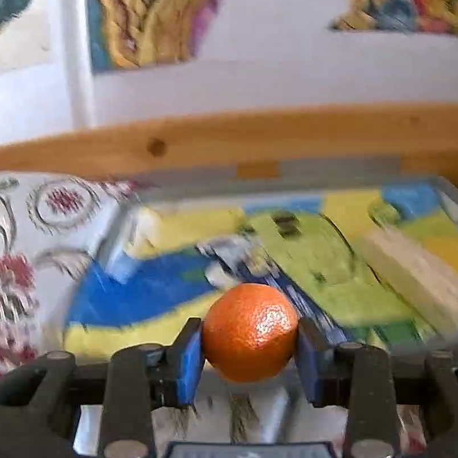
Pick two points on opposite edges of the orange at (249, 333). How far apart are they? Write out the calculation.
Real size ≈ 3.1 cm
Edge pixels: (245, 382), (254, 284)
Apparent size = sqrt((254 - 245)^2 + (382 - 284)^2) = 98 px
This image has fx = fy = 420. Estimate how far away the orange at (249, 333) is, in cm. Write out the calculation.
Depth = focal length * real size / apparent size = 420 * 3.1 / 98 = 13.3 cm
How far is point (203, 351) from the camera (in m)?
0.13
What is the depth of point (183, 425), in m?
0.26
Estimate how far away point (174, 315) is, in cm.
32.1
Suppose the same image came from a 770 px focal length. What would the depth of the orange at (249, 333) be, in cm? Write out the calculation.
Depth = focal length * real size / apparent size = 770 * 3.1 / 98 = 24.4 cm
